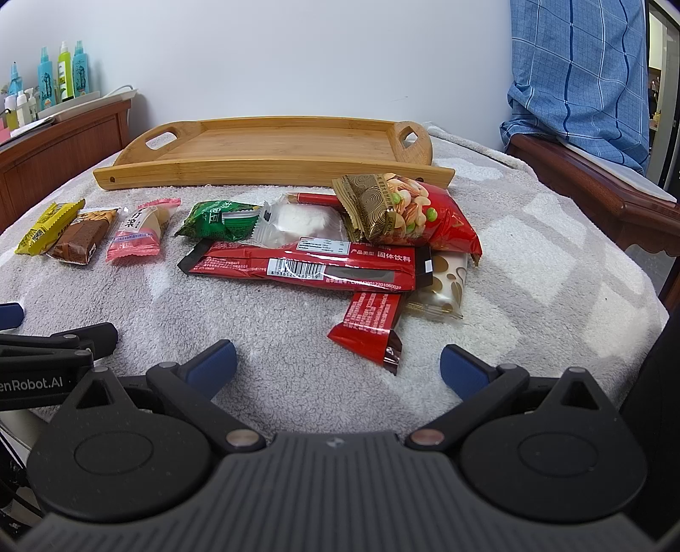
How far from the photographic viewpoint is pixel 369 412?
13.1 centimetres

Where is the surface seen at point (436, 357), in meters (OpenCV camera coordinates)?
(0.051, 0.045, 0.153)

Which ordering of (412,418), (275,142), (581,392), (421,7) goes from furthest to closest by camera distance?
(421,7), (275,142), (412,418), (581,392)

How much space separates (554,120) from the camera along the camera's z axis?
0.52 m

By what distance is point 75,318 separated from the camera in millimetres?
155

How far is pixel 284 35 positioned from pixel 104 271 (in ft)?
2.20

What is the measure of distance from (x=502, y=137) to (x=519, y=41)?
0.25 meters

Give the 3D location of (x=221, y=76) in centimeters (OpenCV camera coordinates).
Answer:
(-28.1, -47.4, 63.2)

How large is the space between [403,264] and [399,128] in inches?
12.75

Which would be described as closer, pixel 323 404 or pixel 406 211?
pixel 323 404

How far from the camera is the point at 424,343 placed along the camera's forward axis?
159 millimetres

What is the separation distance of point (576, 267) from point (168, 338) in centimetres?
30.6

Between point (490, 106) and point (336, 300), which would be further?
point (490, 106)

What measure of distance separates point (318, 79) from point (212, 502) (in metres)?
0.77

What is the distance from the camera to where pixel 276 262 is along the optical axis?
0.17m

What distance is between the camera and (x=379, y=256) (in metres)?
0.17

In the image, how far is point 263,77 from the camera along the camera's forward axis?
639 mm

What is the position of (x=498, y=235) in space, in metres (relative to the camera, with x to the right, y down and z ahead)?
(0.133, -0.029, 0.235)

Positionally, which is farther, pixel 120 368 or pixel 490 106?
pixel 490 106

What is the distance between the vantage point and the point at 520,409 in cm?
7.6

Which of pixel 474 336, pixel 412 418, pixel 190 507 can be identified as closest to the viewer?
pixel 190 507

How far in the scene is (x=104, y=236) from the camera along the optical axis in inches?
8.41

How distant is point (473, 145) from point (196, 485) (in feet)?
1.97
